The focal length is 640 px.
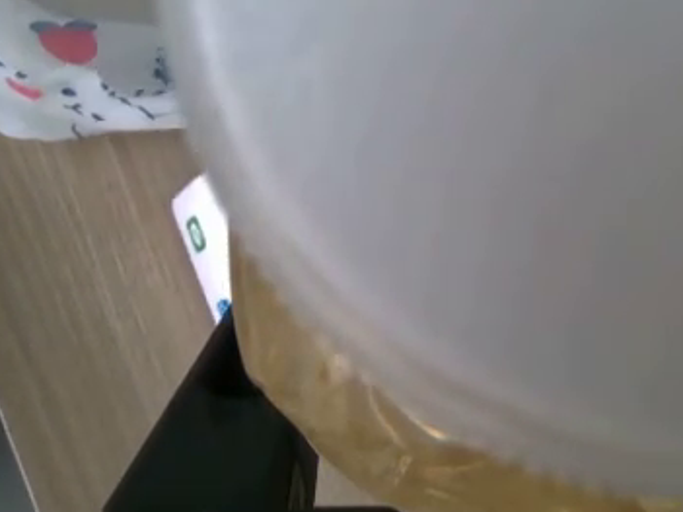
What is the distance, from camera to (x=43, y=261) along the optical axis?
0.326 meters

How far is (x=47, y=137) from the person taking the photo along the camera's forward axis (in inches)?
12.46

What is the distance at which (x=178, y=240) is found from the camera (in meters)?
0.353

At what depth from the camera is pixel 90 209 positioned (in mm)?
340

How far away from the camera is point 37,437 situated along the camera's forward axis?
1.018 feet

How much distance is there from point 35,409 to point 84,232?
8.5 centimetres

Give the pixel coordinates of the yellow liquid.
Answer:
[382,433]

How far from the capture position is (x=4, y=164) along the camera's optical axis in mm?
329

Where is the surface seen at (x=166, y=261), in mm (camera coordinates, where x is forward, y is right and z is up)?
(348, -88, -3)

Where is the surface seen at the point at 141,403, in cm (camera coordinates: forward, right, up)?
(32.9, -9.5, -7.1)

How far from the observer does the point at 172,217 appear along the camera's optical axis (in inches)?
13.95

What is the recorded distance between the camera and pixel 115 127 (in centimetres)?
29.3
